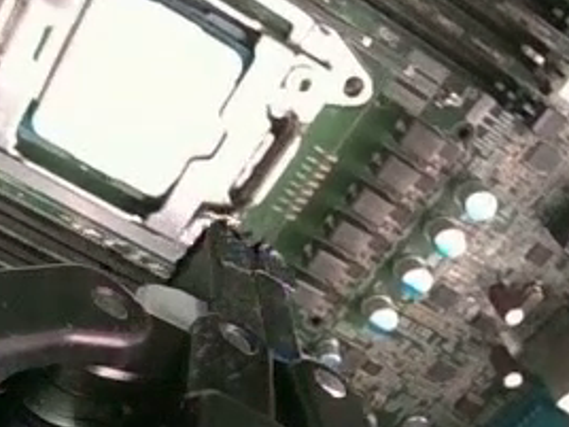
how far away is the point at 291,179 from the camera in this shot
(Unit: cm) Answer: 23.0
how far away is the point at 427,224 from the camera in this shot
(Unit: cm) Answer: 23.8
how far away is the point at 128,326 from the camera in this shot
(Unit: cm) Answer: 10.5
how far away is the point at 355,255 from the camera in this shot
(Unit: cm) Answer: 23.4
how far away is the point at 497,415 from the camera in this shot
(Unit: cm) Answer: 26.9
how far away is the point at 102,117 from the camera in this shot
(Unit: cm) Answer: 20.9
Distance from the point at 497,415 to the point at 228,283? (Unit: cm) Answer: 16.1
